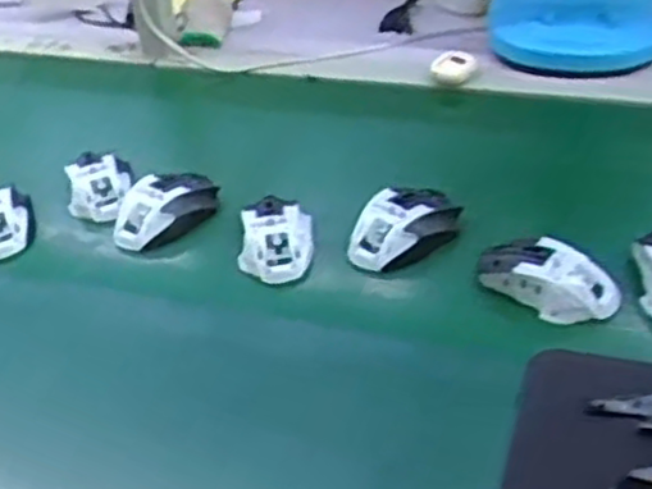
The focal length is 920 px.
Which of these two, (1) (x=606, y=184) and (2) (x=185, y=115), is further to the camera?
(2) (x=185, y=115)

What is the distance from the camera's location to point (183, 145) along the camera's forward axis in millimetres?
1178

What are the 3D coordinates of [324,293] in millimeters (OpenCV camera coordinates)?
(-1, 43, 806)

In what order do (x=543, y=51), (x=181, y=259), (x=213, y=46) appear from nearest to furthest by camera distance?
(x=181, y=259) < (x=543, y=51) < (x=213, y=46)

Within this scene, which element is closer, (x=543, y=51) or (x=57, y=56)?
(x=543, y=51)

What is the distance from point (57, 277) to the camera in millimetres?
870

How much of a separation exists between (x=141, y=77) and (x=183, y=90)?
6.2 cm

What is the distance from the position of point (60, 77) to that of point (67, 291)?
1.410ft

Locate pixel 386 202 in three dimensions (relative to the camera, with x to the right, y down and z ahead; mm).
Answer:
(55, -38, 841)

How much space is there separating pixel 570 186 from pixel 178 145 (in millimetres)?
518

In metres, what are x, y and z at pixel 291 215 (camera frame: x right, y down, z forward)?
(-0.032, -0.026, 0.842)

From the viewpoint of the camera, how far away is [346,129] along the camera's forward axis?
1.096 meters

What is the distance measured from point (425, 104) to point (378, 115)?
0.184ft

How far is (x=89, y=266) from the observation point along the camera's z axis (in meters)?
0.867

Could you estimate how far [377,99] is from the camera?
108.3cm

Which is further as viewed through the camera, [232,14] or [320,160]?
[232,14]

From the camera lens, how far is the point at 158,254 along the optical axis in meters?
0.858

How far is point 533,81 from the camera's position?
41.58 inches

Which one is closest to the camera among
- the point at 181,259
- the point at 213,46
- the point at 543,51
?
the point at 181,259

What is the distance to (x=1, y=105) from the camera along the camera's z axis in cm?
123.9

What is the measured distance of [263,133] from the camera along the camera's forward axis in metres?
1.138

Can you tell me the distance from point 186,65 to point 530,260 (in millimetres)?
565

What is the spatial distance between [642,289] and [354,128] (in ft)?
1.405
